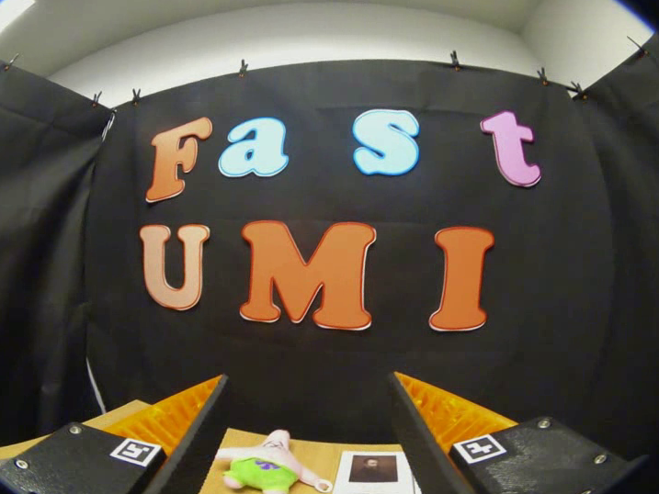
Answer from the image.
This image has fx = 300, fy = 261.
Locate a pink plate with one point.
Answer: There isn't a pink plate in this view.
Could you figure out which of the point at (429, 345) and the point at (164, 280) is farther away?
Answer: the point at (164, 280)
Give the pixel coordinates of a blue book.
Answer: This photo doesn't show any blue book.
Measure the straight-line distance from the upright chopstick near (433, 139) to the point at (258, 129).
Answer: The camera can't see the upright chopstick from here.
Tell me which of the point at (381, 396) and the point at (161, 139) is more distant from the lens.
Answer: the point at (161, 139)
